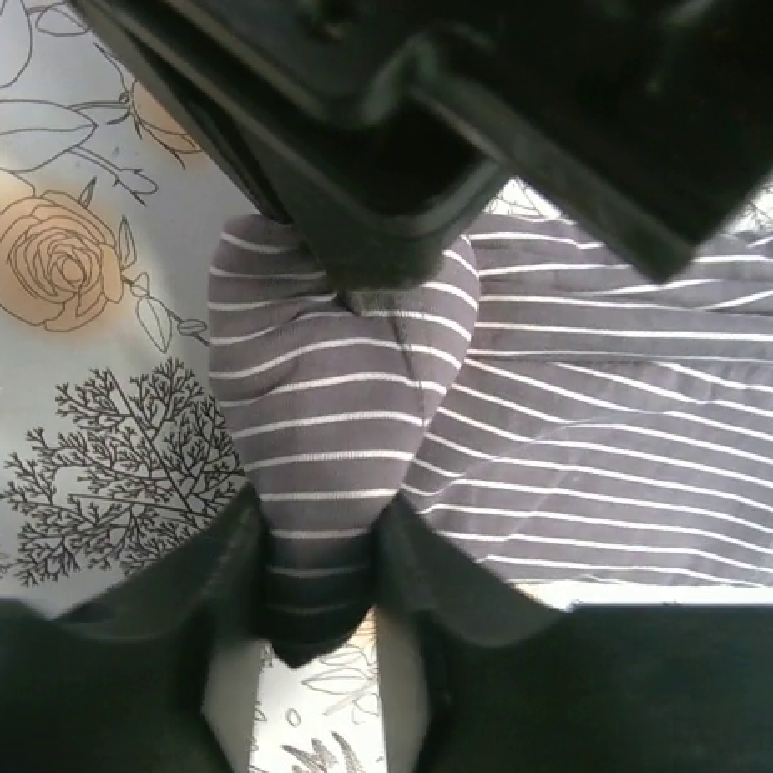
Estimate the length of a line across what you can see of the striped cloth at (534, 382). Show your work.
True size ≈ 9.3 cm
Edge pixels: (533, 219), (536, 581)
Size in the image = √((536 - 533)² + (581 - 219)²) = 362 px
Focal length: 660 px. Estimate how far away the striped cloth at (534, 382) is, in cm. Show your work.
Distance from the camera = focal length · true size / size in the image = 660 · 9.3 / 362 = 17.0 cm
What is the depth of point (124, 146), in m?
0.128
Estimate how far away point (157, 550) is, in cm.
15.0
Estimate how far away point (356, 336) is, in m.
0.117
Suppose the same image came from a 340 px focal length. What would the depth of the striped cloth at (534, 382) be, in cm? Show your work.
Distance from the camera = focal length · true size / size in the image = 340 · 9.3 / 362 = 8.7 cm
